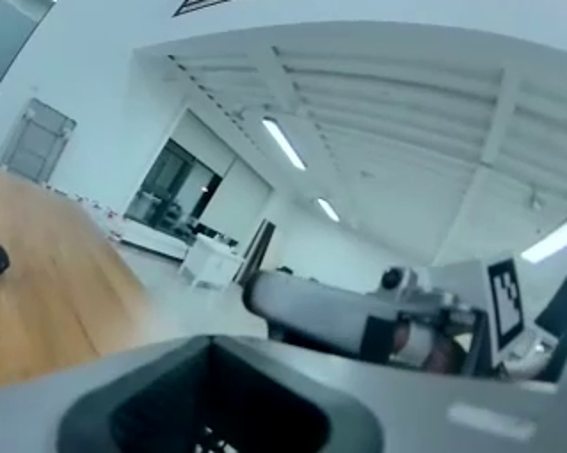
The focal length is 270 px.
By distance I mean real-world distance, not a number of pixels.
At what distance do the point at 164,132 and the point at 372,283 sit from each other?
460.9 cm

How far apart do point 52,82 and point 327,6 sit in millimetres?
2858

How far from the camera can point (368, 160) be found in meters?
3.171

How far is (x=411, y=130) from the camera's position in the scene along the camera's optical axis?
2307 mm

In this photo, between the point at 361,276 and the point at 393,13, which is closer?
the point at 393,13

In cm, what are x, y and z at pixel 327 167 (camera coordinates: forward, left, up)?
(380.7, -63.7, 81.1)

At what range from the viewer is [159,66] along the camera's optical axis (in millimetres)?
2891

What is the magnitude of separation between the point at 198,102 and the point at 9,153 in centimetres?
269.7

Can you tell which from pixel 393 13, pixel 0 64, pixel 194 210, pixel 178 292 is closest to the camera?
pixel 393 13

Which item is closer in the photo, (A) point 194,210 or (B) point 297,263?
(A) point 194,210

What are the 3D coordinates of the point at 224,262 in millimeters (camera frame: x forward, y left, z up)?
(4254, 922, -585)

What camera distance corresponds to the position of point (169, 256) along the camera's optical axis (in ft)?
14.885

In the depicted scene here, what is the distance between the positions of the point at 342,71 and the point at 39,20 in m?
3.337

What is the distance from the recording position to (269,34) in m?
1.663

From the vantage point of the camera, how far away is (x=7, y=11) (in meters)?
1.342

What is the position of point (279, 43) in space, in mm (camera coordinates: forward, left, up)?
(1729, -41, 1319)

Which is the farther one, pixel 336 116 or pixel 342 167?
pixel 342 167

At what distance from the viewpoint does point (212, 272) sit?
4.169 m

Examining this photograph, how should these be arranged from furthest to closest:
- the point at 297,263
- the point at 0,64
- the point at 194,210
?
the point at 297,263
the point at 194,210
the point at 0,64

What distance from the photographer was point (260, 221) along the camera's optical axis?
614.4 centimetres

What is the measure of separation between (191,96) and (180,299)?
293.3 centimetres

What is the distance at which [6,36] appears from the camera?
4.766ft

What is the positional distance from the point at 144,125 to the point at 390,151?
3031mm
